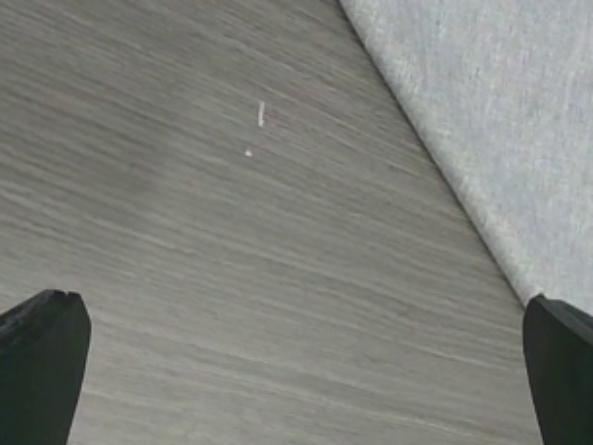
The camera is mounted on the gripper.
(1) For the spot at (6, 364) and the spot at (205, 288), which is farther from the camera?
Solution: spot at (205, 288)
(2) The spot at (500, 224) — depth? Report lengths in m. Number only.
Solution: 0.385
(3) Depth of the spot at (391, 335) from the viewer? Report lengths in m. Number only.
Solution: 0.369
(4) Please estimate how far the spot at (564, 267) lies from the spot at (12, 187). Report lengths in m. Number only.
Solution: 0.282
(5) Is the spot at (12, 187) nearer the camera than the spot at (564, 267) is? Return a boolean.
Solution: true
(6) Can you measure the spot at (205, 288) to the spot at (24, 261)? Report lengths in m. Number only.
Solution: 0.074
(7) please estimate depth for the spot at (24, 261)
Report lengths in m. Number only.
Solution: 0.293
